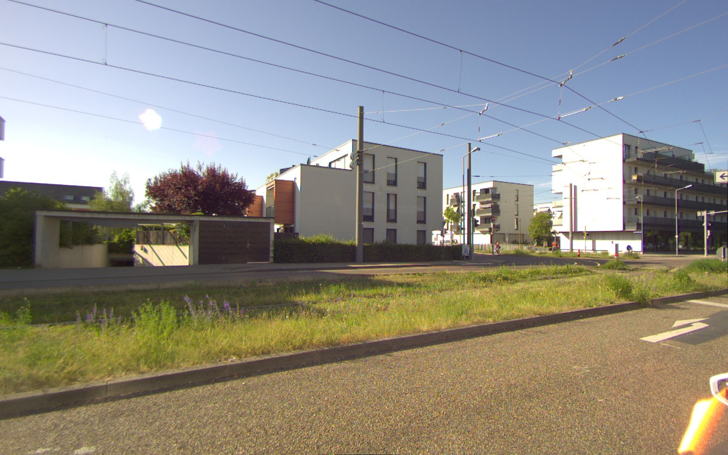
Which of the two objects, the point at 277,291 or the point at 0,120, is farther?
the point at 0,120

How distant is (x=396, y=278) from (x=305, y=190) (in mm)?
15594

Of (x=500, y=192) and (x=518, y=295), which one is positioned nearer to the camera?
(x=518, y=295)

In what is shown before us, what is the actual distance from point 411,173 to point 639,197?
43.2 metres

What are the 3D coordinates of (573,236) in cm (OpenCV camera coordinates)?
(3358, 96, 6058)

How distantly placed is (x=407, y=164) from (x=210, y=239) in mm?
17779

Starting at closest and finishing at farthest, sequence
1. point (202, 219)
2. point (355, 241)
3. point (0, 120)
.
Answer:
point (202, 219) < point (355, 241) < point (0, 120)

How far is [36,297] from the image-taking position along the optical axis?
859 centimetres

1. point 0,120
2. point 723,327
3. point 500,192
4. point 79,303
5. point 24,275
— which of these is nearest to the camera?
point 723,327

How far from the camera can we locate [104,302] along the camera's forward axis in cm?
815

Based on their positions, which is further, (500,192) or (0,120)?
(500,192)

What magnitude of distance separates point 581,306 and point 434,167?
27.4 m

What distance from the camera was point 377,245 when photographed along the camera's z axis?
84.3 ft

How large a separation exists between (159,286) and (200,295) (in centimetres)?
258

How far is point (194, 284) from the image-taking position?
11215 mm

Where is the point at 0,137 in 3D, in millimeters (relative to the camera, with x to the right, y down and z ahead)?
(-28024, -6817, 28541)

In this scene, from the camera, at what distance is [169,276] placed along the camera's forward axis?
524 inches

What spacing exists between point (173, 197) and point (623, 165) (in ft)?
189

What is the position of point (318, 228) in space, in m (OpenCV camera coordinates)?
(-3.55, -0.10, 27.51)

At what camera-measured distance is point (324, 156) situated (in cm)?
3377

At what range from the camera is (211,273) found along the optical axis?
14.6 meters

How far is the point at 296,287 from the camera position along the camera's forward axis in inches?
408

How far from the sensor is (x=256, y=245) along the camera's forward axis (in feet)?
71.0
